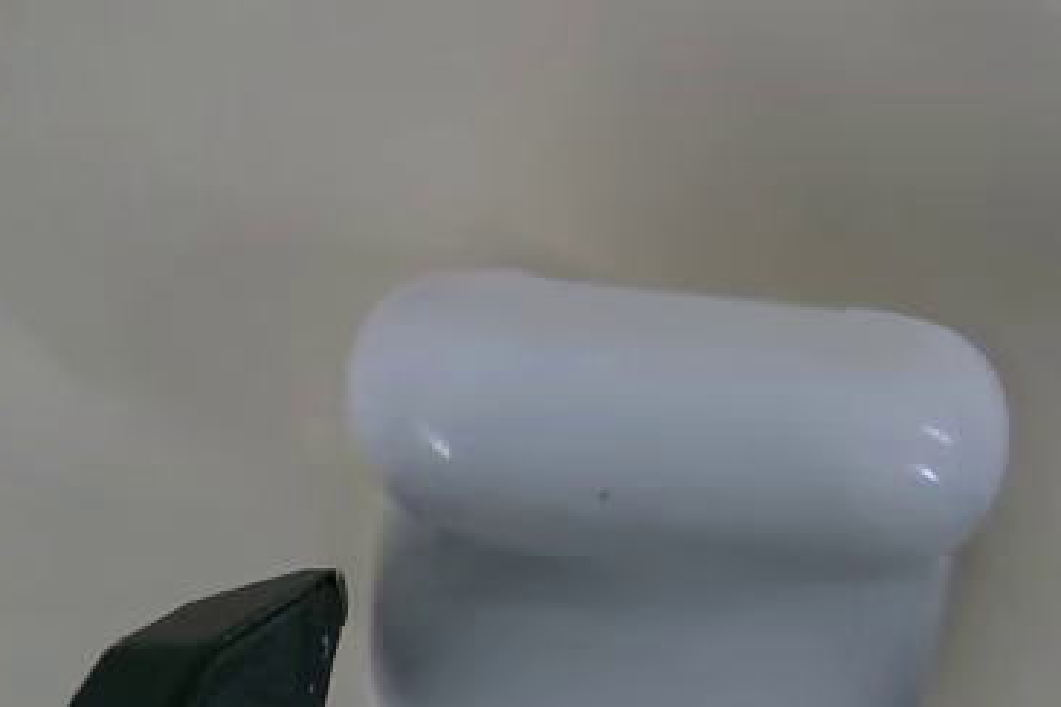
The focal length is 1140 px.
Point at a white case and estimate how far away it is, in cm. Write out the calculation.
Position in the image: (679, 583)
Endpoints: (384, 537), (946, 597)
Span in the image = √((946 - 384)² + (597 - 537)²) = 565 px
Real span ≈ 4.9 cm
Distance from the camera = focal length × real span / span in the image = 1140 × 4.9 / 565 = 9.9 cm
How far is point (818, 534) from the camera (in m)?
0.097
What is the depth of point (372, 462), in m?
0.098
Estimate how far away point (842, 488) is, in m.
0.095
